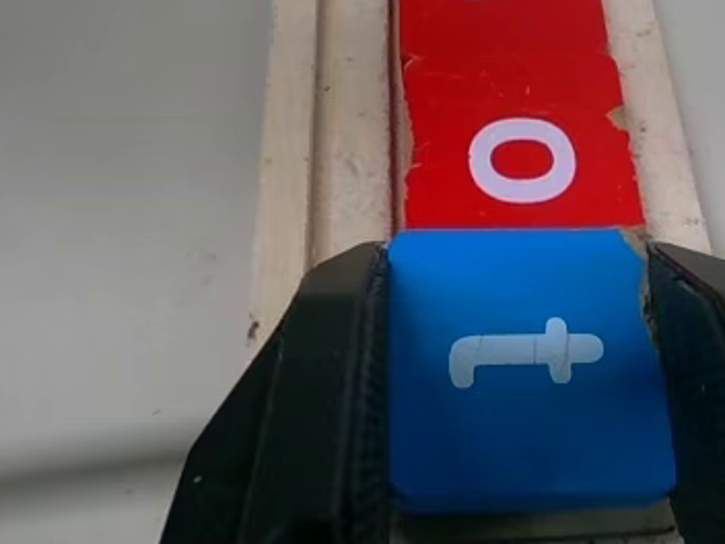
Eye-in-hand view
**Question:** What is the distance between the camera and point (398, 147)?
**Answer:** Roughly 11.6 centimeters from the viewpoint.

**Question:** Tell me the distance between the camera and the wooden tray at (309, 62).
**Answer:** The depth is 12.5 centimeters.

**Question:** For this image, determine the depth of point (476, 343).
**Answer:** That's 8.8 centimeters.

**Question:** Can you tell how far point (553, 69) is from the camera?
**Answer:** Somewhere near 10.6 centimeters.

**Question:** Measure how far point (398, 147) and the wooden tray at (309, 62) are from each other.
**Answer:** approx 2.1 centimeters

